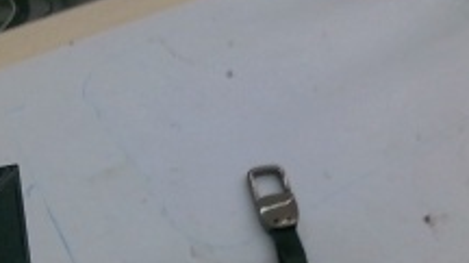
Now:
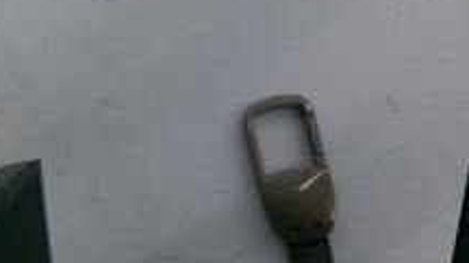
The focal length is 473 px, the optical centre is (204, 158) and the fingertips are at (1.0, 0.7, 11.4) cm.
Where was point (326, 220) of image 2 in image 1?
[294, 217]
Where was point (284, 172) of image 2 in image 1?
[270, 195]
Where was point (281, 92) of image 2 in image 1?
[267, 163]
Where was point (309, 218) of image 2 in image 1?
[284, 215]
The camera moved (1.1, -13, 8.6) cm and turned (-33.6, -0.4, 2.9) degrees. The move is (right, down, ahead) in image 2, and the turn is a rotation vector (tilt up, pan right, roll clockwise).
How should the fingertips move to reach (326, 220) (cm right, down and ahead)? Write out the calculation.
Match in image 1: (294, 217)
Lens distortion: small
With the camera's turn undone = (294, 217) rotated by (33.6, 0.4, -2.9) degrees = (303, -83)
Disparity in y = -83 - 220 = -303 px
Pixels from centre = -83 - 158 = -241 px
Depth = (focal length * move down - pixels from centre * move ahead) / disparity = (473 * (-13) - (-241) * 8.6) / (-303) = (-6149 - (-2072.6)) / (-303) = -4076.4 / (-303) = 13.5 cm
Right of the camera = (x - centre x) * depth / focal length = (326 - 204) * 13.5 / 473 = 3.5 cm
Down from the camera = (y - centre y) * depth / focal length = (220 - 158) * 13.5 / 473 = 1.8 cm
Offset = (right, down, depth) - fingertips = (3.5, 1.8, 13.5) - (1.0, 0.7, 11.4) = (2.5, 1.1, 2.1) cm
Between the fingers? no
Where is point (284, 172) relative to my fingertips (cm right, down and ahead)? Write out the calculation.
Match in image 1: (270, 195)
Lens distortion: small
With the camera's turn undone = (270, 195) rotated by (33.6, 0.4, -2.9) degrees = (277, -110)
Disparity in y = -110 - 172 = -282 px
Pixels from centre = -110 - 158 = -268 px
Depth = (focal length * move down - pixels from centre * move ahead) / disparity = (473 * (-13) - (-268) * 8.6) / (-282) = (-6149 - (-2304.8)) / (-282) = -3844.2 / (-282) = 13.6 cm
Right of the camera = (x - centre x) * depth / focal length = (284 - 204) * 13.6 / 473 = 2.3 cm
Down from the camera = (y - centre y) * depth / focal length = (172 - 158) * 13.6 / 473 = 0.4 cm
Offset = (right, down, depth) - fingertips = (2.3, 0.4, 13.6) - (1.0, 0.7, 11.4) = (1.3, -0.3, 2.2) cm
Between the fingers? no
